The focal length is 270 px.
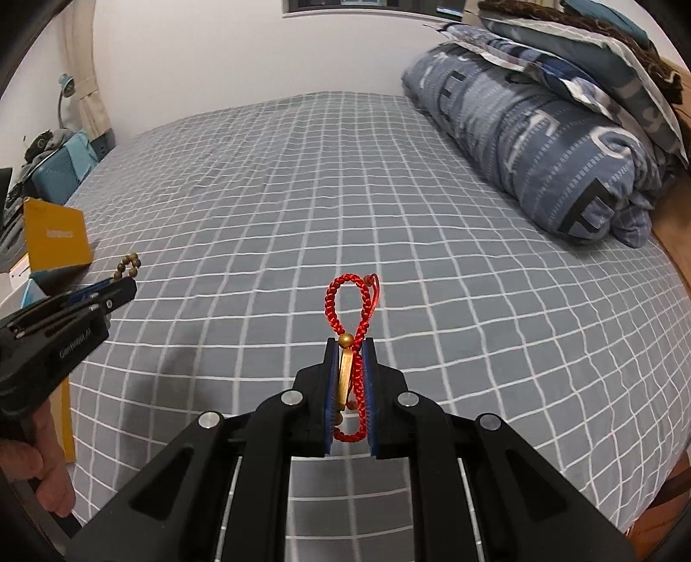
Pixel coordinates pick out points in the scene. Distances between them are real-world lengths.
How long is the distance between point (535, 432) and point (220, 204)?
1.926ft

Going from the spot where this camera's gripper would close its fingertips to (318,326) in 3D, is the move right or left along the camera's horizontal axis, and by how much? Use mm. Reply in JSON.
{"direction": "left", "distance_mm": 37}

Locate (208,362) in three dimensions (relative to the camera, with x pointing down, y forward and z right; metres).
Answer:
(0.084, 0.234, -0.147)

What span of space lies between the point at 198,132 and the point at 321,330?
3.045 ft

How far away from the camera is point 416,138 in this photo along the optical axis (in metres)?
0.67

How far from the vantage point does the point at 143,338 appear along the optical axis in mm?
244

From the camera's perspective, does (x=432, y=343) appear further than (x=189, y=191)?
No

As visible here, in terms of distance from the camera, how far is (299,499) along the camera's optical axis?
15.6cm

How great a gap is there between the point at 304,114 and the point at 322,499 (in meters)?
0.95

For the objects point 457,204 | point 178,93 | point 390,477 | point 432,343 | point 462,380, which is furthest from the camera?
point 178,93

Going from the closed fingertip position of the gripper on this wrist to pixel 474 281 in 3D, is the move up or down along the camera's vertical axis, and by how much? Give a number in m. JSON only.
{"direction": "up", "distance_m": 0.036}

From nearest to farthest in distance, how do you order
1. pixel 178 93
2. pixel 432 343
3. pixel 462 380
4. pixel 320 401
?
1. pixel 320 401
2. pixel 462 380
3. pixel 432 343
4. pixel 178 93

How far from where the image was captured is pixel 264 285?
30.7 centimetres

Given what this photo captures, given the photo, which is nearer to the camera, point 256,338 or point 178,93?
point 256,338

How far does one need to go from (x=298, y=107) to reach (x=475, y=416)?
3.251 feet

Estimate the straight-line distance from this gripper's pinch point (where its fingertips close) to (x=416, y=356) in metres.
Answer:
0.14

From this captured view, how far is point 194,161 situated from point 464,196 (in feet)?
2.40

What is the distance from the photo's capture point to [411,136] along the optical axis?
2.210ft

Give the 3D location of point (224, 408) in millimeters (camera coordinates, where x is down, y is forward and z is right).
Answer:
(118, 205, -118)

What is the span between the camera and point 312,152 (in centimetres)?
60.4

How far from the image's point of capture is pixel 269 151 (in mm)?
622

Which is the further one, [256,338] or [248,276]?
[248,276]

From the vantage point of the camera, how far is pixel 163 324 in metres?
0.26

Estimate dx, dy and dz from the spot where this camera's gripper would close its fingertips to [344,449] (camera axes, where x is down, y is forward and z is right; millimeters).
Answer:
(102, 59, -8)

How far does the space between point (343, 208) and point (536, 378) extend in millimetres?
370

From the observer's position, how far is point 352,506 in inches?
6.06
